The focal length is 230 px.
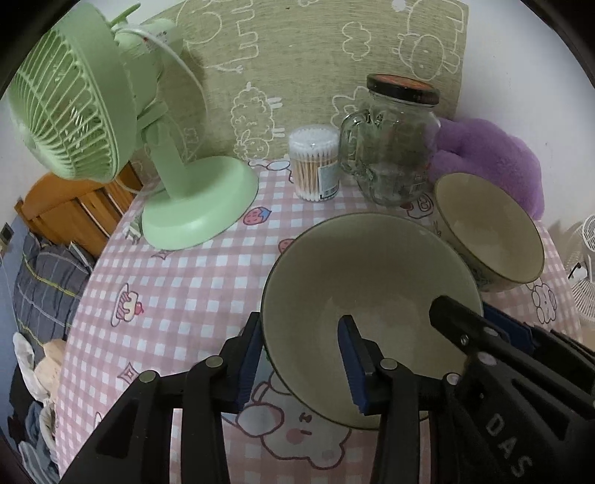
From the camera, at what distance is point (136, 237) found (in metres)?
0.252

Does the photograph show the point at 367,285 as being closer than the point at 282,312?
No

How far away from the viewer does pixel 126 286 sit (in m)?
0.209

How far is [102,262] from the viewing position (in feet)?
0.773

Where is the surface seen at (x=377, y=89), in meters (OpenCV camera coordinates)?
(0.067, -0.146, 0.147)

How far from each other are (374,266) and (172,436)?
0.211 metres

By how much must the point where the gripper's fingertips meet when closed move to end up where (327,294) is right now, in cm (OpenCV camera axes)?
(1.8, -1.3, 1.6)

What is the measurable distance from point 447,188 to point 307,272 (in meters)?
0.148

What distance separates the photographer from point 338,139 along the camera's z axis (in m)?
0.201

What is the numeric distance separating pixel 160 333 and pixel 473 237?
12.36 inches

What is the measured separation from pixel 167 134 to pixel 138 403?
0.247 metres

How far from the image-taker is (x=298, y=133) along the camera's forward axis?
0.215 m

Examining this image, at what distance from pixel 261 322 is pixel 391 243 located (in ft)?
0.318

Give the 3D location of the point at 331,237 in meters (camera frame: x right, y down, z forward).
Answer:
(0.020, -0.015, 0.144)

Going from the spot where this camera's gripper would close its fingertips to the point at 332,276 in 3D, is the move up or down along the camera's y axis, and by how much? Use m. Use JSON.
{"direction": "up", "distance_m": 0.024}

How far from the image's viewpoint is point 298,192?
26.0 centimetres

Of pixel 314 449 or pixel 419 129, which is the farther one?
pixel 419 129

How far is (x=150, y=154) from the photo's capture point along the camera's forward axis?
7.76 inches

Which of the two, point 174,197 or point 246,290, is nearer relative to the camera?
point 246,290

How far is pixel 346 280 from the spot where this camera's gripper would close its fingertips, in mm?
43

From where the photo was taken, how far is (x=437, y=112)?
221mm

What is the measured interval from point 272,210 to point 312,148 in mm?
84

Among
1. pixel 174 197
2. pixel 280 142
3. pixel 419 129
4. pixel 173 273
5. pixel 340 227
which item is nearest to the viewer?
pixel 340 227

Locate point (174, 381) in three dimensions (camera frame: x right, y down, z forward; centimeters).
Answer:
(-4.5, 4.4, 6.5)

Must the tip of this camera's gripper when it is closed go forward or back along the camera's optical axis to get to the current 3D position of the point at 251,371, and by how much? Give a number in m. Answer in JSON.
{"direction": "back", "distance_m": 0.048}

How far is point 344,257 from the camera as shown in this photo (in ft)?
0.488

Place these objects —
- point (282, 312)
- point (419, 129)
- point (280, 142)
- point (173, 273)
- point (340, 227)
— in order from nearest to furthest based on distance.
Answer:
point (282, 312), point (340, 227), point (419, 129), point (173, 273), point (280, 142)
